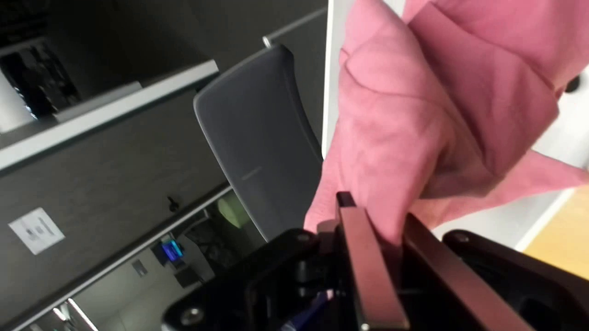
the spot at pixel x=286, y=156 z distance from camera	87.4 centimeters
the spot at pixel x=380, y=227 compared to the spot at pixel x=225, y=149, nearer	the spot at pixel x=380, y=227
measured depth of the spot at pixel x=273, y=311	10.5 centimeters
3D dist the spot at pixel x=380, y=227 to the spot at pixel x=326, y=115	38.4 centimeters
